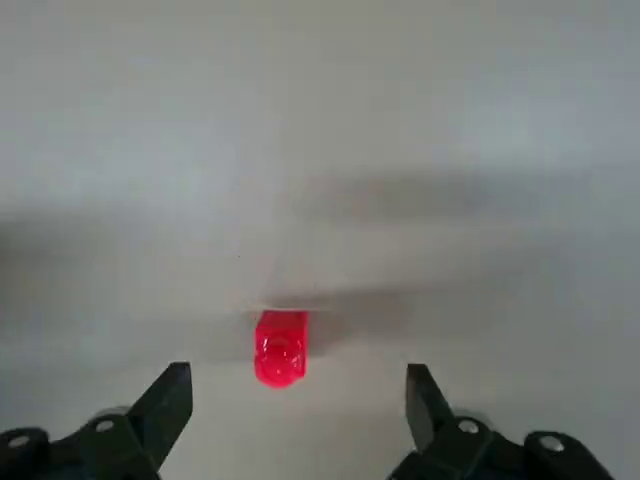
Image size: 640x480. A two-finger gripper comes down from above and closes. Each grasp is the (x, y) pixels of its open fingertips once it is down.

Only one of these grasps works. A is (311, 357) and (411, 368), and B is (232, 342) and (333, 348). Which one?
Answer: B

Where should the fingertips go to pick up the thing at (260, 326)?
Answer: [[242, 341], [324, 342]]

